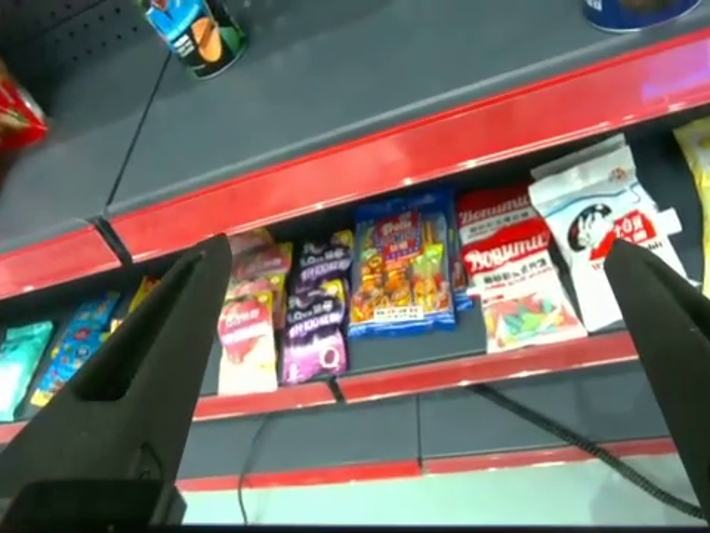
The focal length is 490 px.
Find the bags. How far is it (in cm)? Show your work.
Location: (401, 282)
Opposite edges: (354, 263), (449, 262)
Size in the image = √((449 - 354)² + (263 - 262)²) = 95 px
Physical size ≈ 15.1 cm
Depth = focal length · physical size / size in the image = 490 · 15.1 / 95 = 77.9 cm
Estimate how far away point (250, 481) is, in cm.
114.2
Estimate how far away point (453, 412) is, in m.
1.021
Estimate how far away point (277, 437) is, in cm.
115.0
